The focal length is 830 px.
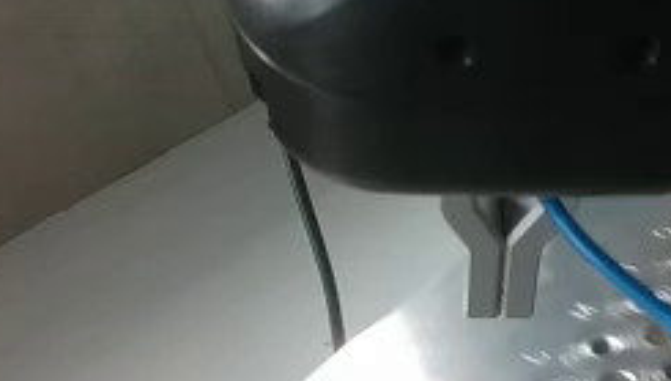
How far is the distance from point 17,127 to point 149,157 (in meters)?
0.371

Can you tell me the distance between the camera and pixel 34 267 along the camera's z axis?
7.027ft

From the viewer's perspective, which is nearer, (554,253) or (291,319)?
(554,253)

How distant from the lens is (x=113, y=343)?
5.519ft

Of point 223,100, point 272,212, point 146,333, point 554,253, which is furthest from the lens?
point 223,100

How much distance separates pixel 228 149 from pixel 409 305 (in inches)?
88.91

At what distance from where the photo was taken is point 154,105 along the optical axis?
2.510 metres

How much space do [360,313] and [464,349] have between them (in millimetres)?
1309

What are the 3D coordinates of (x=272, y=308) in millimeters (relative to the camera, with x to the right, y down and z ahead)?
(-121, 227, 1613)

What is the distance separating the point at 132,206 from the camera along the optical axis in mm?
2284

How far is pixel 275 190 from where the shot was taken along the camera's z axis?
2101 millimetres

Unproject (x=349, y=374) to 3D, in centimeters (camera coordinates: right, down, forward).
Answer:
(0.3, 4.8, 21.5)

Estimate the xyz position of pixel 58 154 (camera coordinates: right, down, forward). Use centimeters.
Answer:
(-73.1, -9.0, 235.7)

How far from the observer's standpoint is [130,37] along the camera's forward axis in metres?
2.422

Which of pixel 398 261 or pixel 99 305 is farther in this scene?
pixel 99 305

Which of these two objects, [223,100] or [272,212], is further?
[223,100]

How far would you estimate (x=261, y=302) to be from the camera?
164.6cm

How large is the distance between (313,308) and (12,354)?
0.657 meters

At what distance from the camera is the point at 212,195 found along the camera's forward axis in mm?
2188

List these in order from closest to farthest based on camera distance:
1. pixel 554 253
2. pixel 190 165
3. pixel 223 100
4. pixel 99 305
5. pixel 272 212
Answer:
pixel 554 253 < pixel 99 305 < pixel 272 212 < pixel 190 165 < pixel 223 100

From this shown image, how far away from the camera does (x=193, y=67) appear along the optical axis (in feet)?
8.409

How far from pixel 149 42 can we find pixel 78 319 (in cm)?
93.5

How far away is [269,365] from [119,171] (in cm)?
119.2
